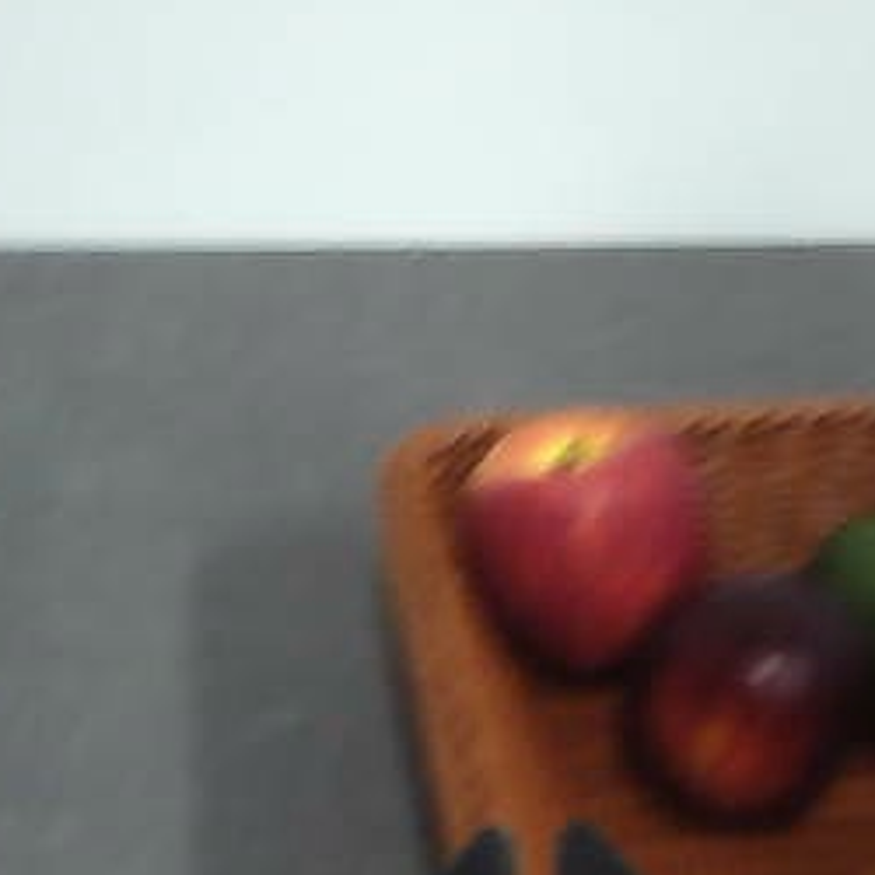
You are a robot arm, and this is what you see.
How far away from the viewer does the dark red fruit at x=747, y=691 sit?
38.6 centimetres

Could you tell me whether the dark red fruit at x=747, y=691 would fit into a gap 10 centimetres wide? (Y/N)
Y

